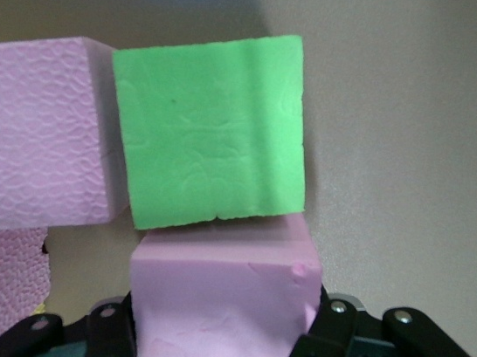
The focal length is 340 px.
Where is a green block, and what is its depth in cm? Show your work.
Position in the image: (212, 112)
Edges: (123, 140), (302, 125)
Size in pixels = √((302 - 123)² + (140 - 125)²) = 180 px
Real size ≈ 5.8 cm
Distance = focal length · real size / size in pixels = 340 · 5.8 / 180 = 11.0 cm
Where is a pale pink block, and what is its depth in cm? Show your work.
Position in the image: (224, 287)
Edges: (133, 298), (321, 282)
Size in pixels = √((321 - 133)² + (298 - 282)²) = 189 px
Real size ≈ 6.1 cm
Distance = focal length · real size / size in pixels = 340 · 6.1 / 189 = 11.0 cm
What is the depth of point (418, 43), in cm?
16.7
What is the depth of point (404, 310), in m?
0.11
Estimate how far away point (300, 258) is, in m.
0.11
